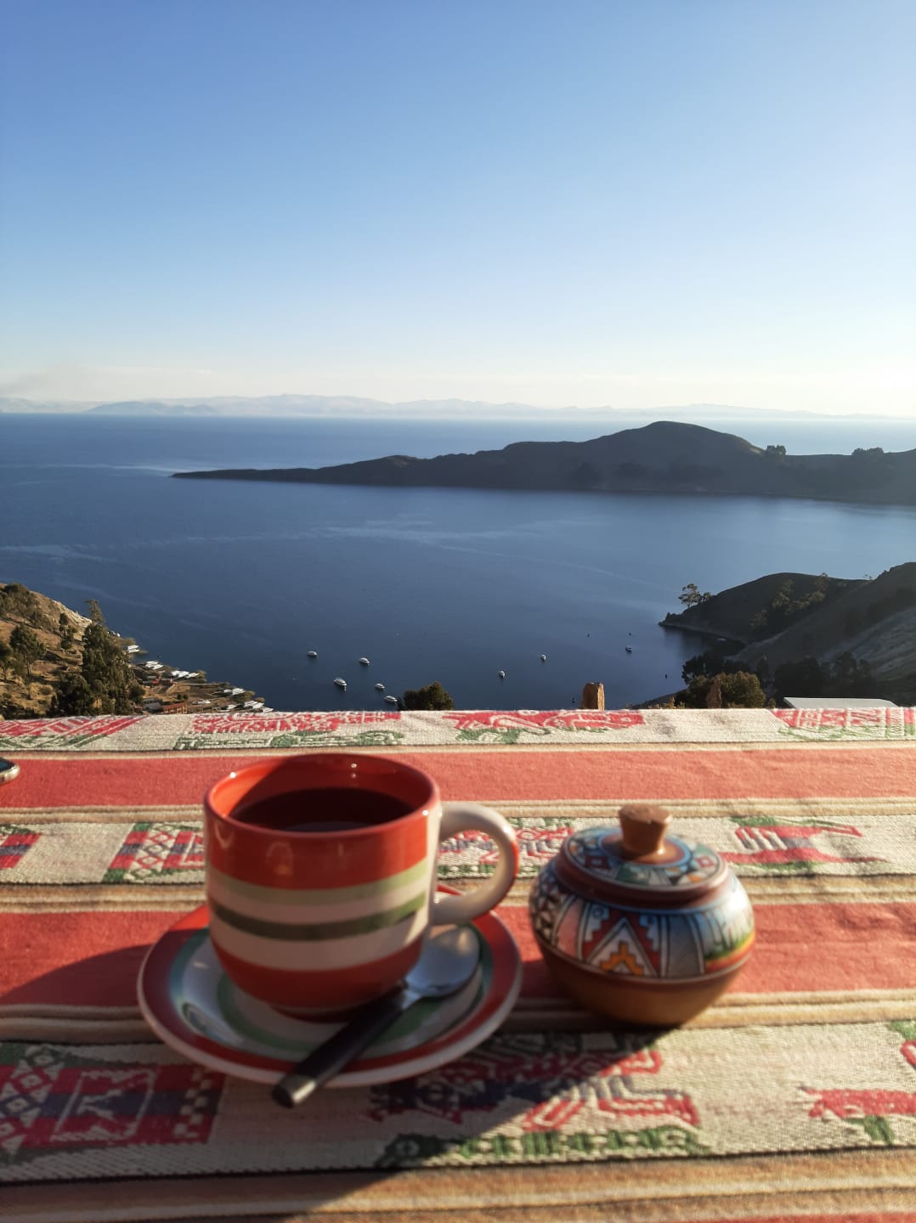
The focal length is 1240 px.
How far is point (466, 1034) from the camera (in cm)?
46.4
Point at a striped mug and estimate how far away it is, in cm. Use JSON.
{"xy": [334, 875], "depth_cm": 44.7}
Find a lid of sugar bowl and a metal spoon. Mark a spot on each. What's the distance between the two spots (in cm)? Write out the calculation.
Lid of sugar bowl: pixel (639, 861), depth ≈ 49.9 cm
Metal spoon: pixel (383, 1011), depth ≈ 46.3 cm
Difference across the image ≈ 11.2 cm
Depth difference = 49.9 - 46.3 = 3.6 cm
Straight-line distance = sqrt(difference across the image^2 + depth difference^2) = sqrt(11.2^2 + 3.6^2) = 11.8 cm
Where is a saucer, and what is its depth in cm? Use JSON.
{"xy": [287, 1039], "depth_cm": 46.0}
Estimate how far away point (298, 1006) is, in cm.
45.9
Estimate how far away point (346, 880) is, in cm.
44.8
